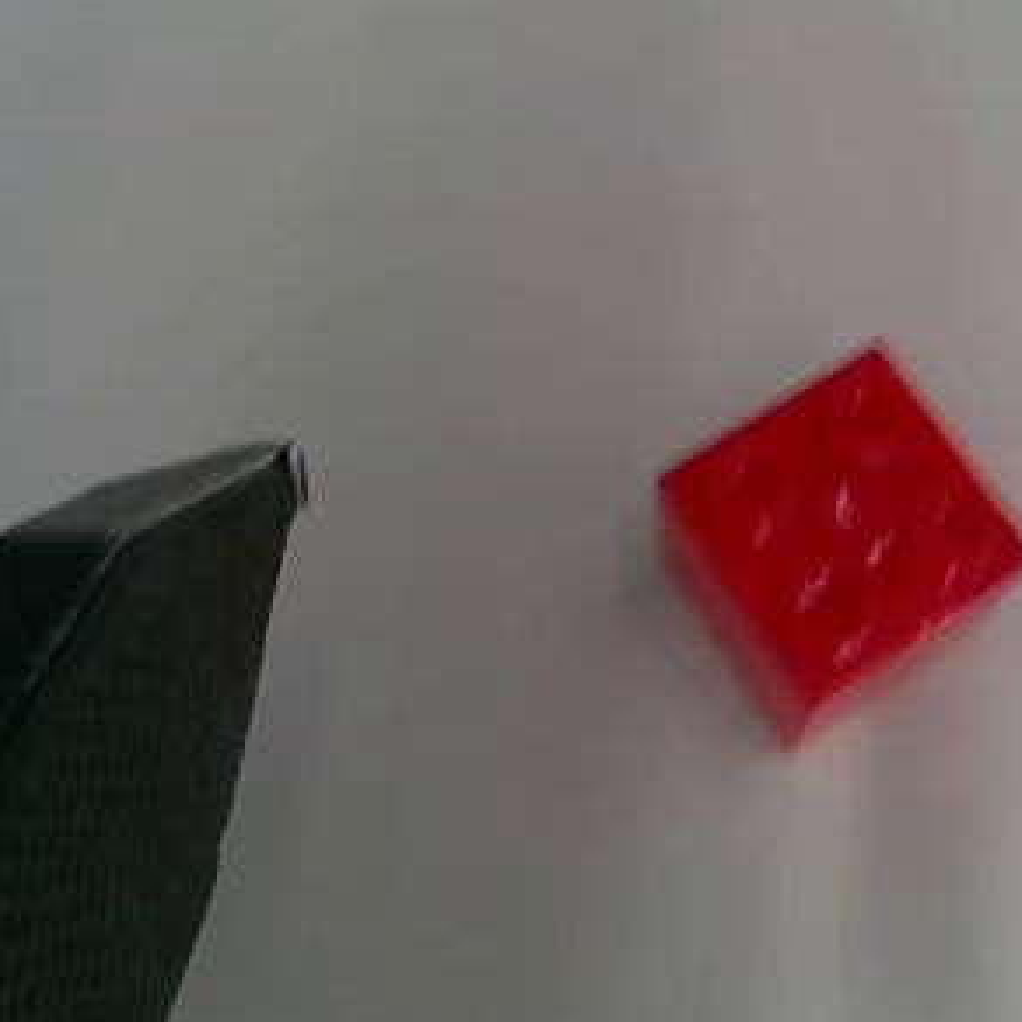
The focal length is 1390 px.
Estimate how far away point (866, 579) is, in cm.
14.8
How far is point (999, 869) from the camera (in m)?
0.164
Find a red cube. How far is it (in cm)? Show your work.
Pixel: (834, 533)
Endpoints: (749, 425), (913, 648)
Size in pixels = sqrt((913 - 749)^2 + (648 - 425)^2) = 277 px
Real size ≈ 3.0 cm
Distance = focal length * real size / size in pixels = 1390 * 3.0 / 277 = 15.1 cm
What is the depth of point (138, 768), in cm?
7.3
